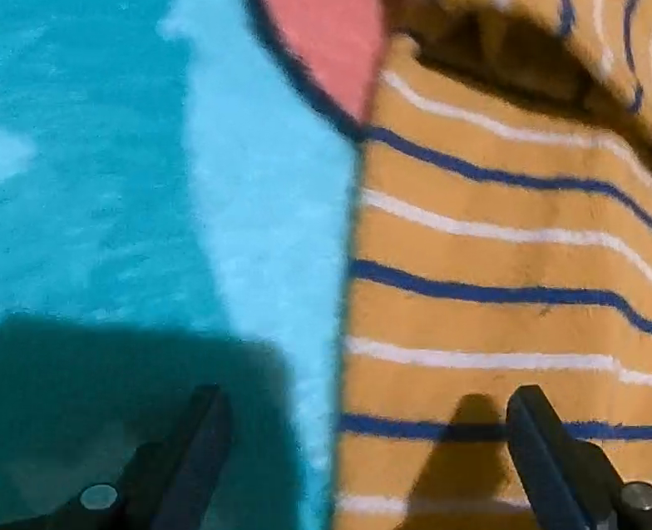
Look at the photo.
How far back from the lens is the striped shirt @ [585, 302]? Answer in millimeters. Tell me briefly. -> About 144mm from the camera.
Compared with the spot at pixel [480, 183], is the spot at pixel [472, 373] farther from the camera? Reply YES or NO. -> NO
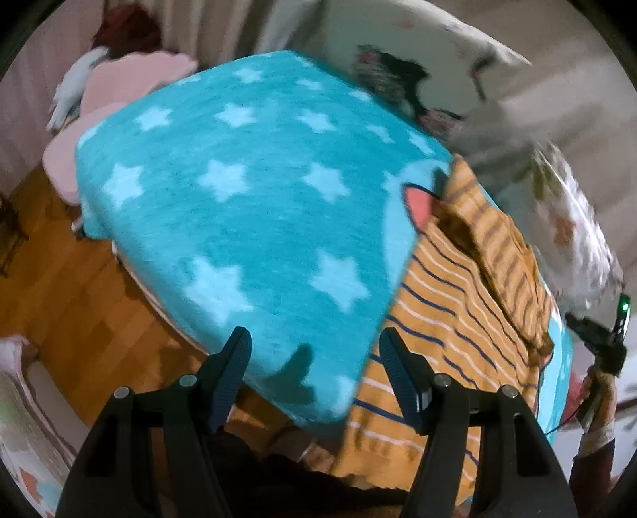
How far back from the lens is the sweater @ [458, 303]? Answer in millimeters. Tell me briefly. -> About 265mm from the camera.
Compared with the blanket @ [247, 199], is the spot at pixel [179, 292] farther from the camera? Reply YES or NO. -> NO
